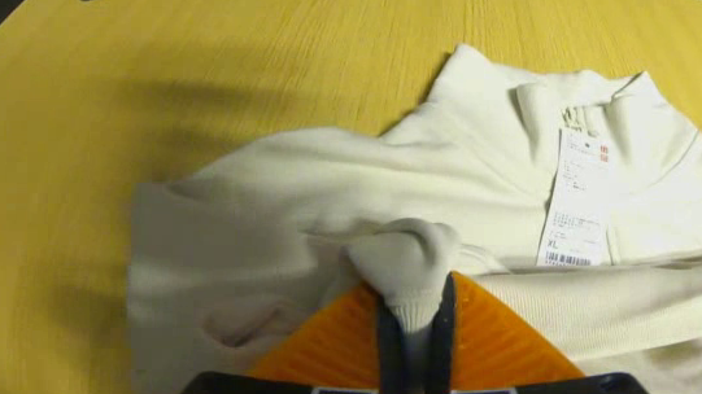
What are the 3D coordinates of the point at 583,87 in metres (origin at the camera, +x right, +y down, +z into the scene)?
(0.152, -0.076, 0.232)

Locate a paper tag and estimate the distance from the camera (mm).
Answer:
[574,206], 198 mm

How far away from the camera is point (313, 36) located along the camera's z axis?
28.1 centimetres

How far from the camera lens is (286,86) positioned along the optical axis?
0.26 meters

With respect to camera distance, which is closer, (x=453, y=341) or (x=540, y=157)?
(x=453, y=341)

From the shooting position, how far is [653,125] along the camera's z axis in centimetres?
21.6

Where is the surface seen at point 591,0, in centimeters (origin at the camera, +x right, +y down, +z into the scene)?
(22.8, -20.3, 30.3)

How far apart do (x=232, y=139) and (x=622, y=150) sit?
0.23 meters

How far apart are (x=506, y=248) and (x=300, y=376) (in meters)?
0.13

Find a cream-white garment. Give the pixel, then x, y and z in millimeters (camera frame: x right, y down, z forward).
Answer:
(319,193), at (-14, -1, 187)

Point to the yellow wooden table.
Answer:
(242, 25)

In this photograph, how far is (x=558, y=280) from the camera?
0.510ft

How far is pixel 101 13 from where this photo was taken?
28.9 cm

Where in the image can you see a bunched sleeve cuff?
[401,257]

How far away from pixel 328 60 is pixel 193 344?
0.716ft

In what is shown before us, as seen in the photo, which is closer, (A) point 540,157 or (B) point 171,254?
(B) point 171,254

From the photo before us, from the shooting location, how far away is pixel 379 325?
4.28 inches

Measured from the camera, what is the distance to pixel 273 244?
17.1 centimetres

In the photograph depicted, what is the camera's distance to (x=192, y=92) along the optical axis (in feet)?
0.84

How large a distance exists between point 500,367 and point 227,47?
0.28m

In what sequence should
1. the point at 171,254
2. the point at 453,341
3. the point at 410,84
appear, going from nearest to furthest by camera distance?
1. the point at 453,341
2. the point at 171,254
3. the point at 410,84
